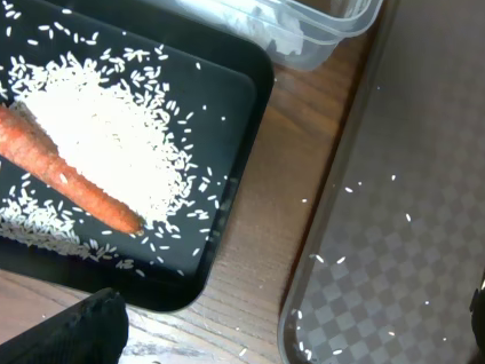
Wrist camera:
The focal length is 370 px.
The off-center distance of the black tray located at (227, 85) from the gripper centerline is 0.053 metres left.
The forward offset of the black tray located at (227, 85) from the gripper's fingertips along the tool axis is 0.217 metres.
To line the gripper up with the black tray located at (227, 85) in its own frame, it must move 0.009 metres up.
